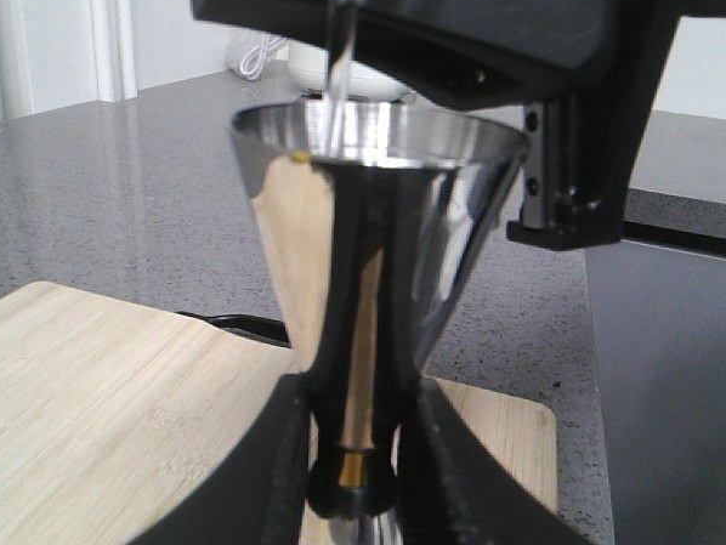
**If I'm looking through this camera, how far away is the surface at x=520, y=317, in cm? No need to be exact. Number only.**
38

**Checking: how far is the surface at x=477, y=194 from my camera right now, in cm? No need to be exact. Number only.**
8

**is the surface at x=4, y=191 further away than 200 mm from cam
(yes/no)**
yes

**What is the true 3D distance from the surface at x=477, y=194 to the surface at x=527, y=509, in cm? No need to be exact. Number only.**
4

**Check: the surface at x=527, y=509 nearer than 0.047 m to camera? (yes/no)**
no

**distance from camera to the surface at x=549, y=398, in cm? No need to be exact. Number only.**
31

